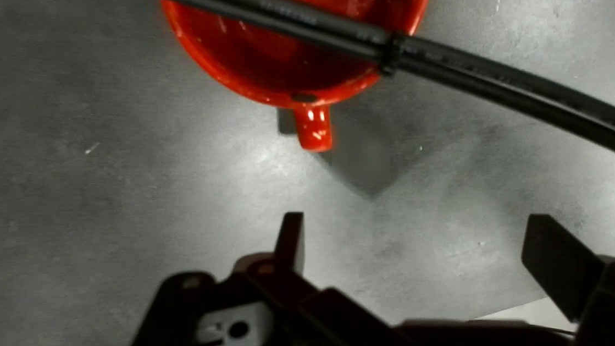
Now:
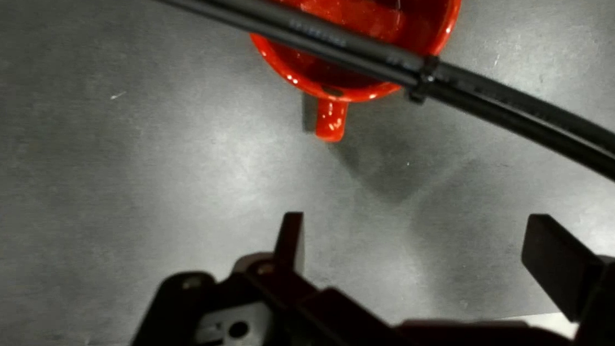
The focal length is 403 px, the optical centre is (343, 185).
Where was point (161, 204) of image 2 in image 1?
[168, 251]
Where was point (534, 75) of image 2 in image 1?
[547, 10]
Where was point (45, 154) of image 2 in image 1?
[37, 227]
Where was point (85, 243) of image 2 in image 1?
[103, 307]
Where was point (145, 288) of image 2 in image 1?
hidden
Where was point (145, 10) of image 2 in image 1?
[93, 51]
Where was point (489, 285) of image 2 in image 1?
hidden
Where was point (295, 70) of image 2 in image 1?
[256, 84]
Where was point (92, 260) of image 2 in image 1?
[115, 322]
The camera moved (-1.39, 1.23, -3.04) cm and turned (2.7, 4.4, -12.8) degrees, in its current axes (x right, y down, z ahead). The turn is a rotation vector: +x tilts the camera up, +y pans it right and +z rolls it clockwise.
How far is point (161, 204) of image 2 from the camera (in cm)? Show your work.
Match in image 1: (168, 251)
Lens distortion: small
Corrected for the turn = (168, 251) rotated by (-2.7, -4.4, 12.8) degrees = (116, 227)
Disparity in x = 116 - 161 = -45 px
Pixels from centre = 116 - 343 = -227 px
Depth = (focal length * move right - pixels from centre * move ahead) / disparity = (403 * (-1.39) - (-227) * (-3.04)) / (-45) = (-560.17 - 690.08) / (-45) = -1250.25 / (-45) = 27.8 cm
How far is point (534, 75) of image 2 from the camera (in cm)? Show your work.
Match in image 1: (547, 10)
Lens distortion: small
Corrected for the turn = (547, 10) rotated by (-2.7, -4.4, 12.8) degrees = (536, 81)
Disparity in y = 81 - 75 = 6 px, too small to triangulate
Depth by eye ≈ 25.5 cm
